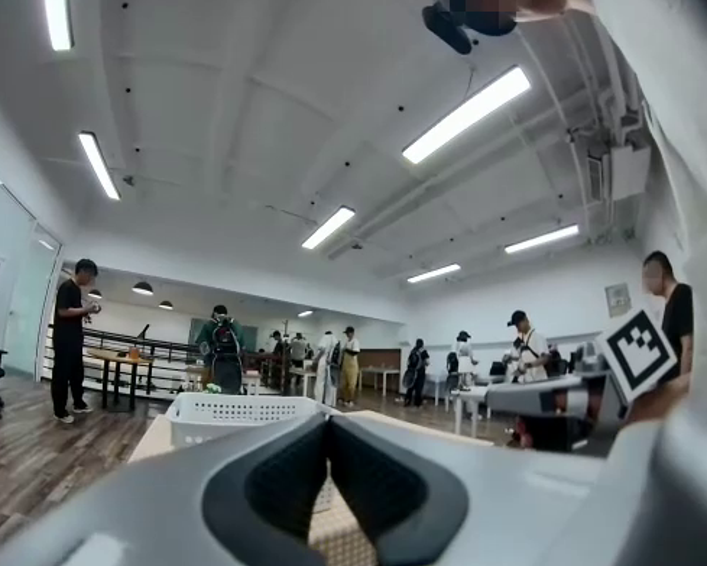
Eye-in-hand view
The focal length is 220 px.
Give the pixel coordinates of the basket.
column 232, row 413

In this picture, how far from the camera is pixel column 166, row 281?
3.00 m

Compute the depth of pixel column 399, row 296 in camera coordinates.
5.94 m

